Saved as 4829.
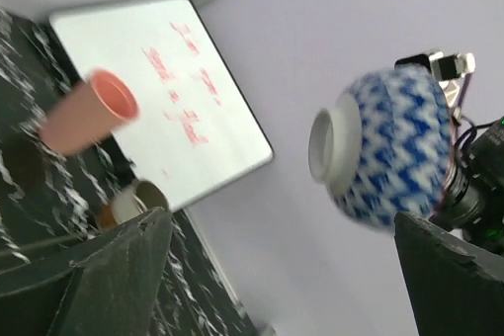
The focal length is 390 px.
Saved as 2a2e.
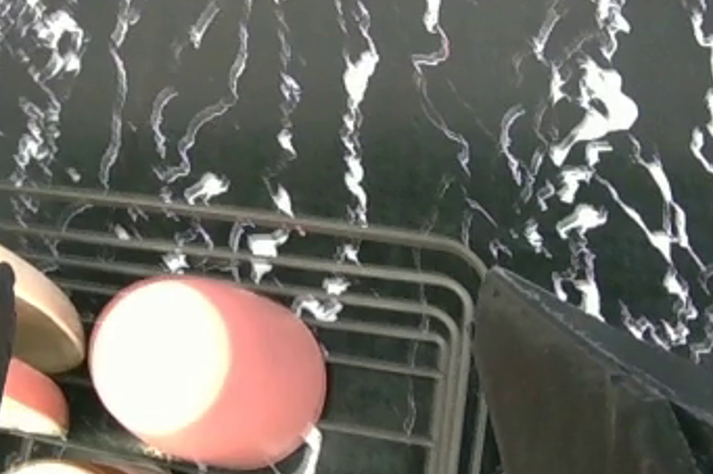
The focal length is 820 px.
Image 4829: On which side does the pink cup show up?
left
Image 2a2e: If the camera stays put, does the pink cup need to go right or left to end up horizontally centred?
right
